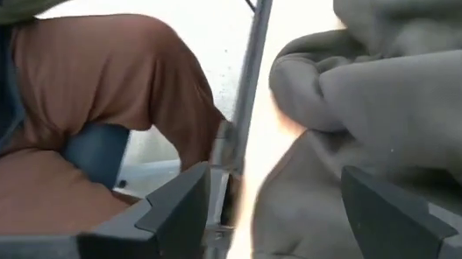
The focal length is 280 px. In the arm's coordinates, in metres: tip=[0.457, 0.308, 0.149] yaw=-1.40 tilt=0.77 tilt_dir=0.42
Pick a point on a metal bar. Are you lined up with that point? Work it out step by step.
Metal bar: pixel (250, 73)
Where the gripper would land if lowered straight down: (300, 206)
Offset right in the image ≈ -0.044 m
Offset up in the image ≈ 0.139 m
Image right, in the arm's axes = (cos(yaw), sin(yaw)) = (cos(-1.40), sin(-1.40)) = (0.170, -0.985)
Image up, in the arm's axes = (-sin(yaw), cos(yaw)) = (0.985, 0.170)
Move = offset right × image right + offset up × image up = -0.044 × (0.170, -0.985) + 0.139 × (0.985, 0.170) = (0.129, 0.067) m
Goal = tip + move = (0.457, 0.308) + (0.129, 0.067) = (0.586, 0.375) m
Length of the move = √(0.129² + 0.067²) = 0.145 m
Lined up (within 0.02 m)? 0.145 ≥ 0.02, so no
